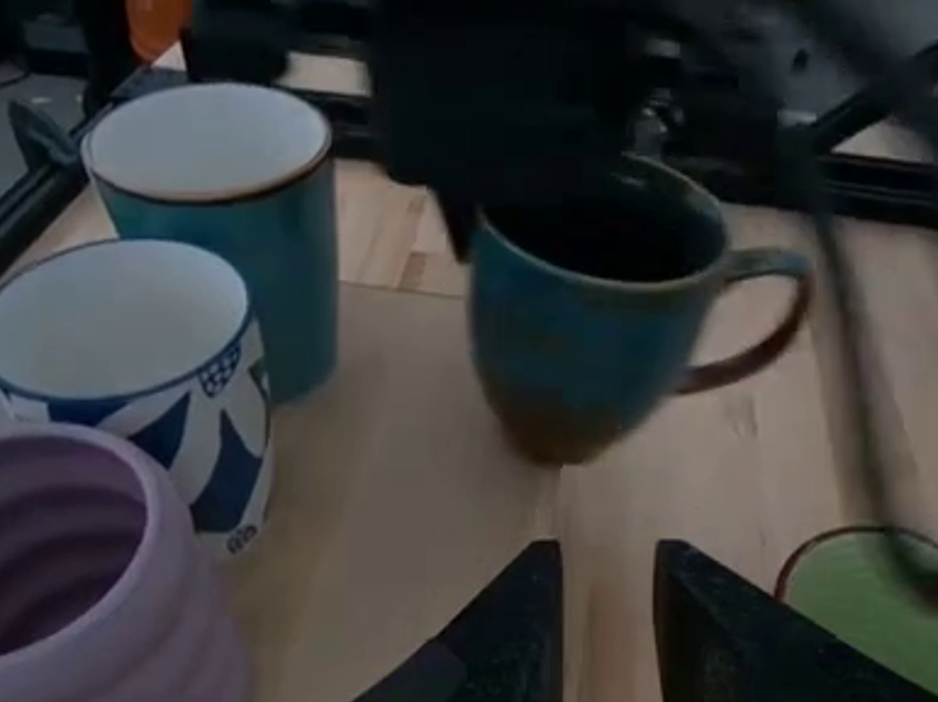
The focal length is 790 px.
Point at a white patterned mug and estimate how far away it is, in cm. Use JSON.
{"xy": [108, 344], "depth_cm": 24.2}
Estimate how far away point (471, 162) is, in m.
0.199
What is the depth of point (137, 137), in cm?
30.4
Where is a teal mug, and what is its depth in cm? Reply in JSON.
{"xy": [578, 281], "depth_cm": 26.7}
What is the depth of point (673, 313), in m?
0.279
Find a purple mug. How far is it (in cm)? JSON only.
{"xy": [15, 598], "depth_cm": 23.9}
